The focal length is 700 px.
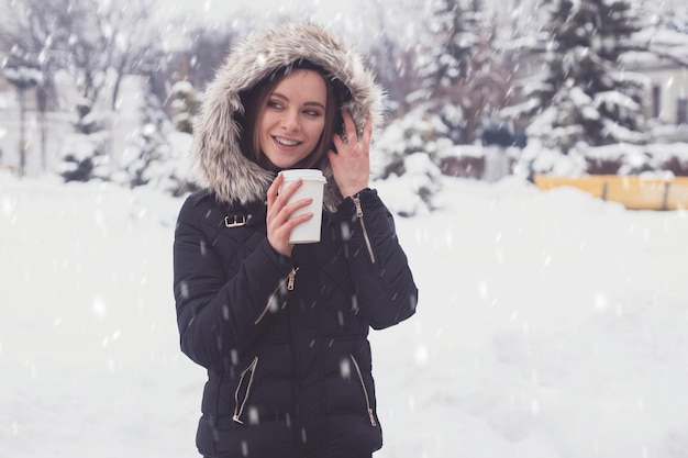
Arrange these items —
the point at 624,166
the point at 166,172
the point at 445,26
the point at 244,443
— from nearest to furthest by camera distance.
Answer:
the point at 244,443
the point at 166,172
the point at 624,166
the point at 445,26

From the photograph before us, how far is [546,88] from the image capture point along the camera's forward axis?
22.4 meters

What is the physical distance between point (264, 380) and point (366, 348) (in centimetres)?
32

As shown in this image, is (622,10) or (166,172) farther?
(622,10)

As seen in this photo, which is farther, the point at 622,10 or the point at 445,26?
the point at 445,26

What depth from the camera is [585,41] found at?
21.7 m

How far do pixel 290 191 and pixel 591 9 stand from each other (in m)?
22.3

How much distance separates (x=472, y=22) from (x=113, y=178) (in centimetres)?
1857

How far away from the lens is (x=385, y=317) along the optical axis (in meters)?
1.93

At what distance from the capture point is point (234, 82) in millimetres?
2100

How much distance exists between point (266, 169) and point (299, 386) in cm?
66

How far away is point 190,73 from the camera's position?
156 ft

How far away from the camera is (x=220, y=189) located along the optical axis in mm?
2020

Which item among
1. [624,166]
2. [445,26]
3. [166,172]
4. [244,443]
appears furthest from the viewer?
[445,26]

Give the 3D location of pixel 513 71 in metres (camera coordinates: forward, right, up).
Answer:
(37.75, 9.19, 8.51)

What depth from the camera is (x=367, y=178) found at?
1.97 meters

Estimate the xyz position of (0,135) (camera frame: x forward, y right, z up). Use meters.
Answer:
(50.38, -24.81, 6.75)

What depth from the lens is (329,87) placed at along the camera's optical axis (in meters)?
2.10

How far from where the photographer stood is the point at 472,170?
29.7 metres

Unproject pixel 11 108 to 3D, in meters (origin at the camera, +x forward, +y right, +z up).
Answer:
(52.56, -25.06, 9.11)

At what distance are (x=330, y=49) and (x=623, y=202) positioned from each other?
14656mm

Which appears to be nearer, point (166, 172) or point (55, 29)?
point (166, 172)

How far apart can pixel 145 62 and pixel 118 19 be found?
561cm
